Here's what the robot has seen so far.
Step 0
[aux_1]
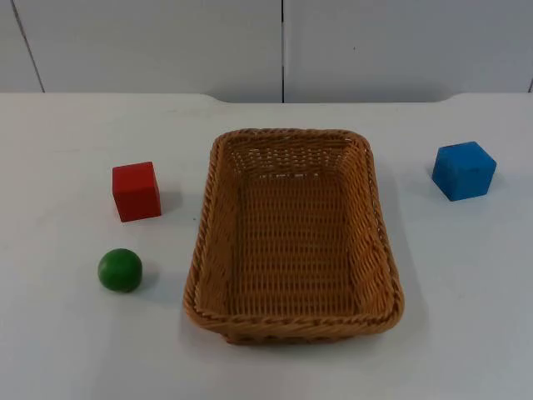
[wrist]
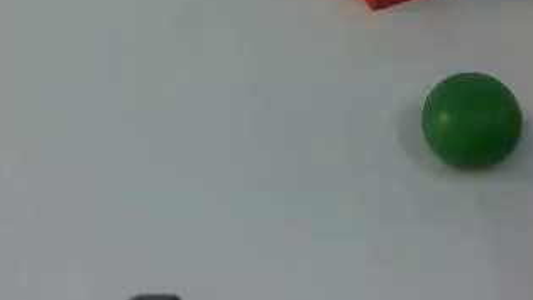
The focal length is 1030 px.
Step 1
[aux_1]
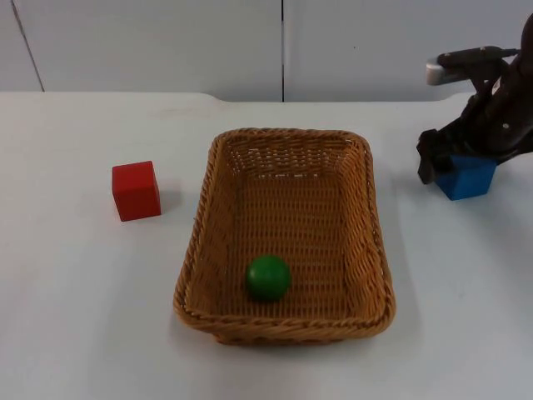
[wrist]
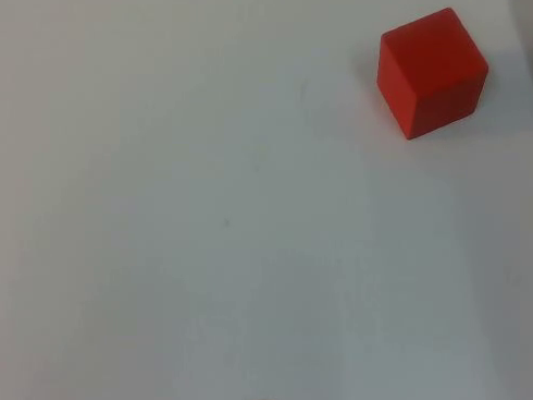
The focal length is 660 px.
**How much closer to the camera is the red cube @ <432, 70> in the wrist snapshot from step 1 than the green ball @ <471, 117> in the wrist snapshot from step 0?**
6.2 centimeters

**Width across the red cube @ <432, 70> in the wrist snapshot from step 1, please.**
6.7 centimeters

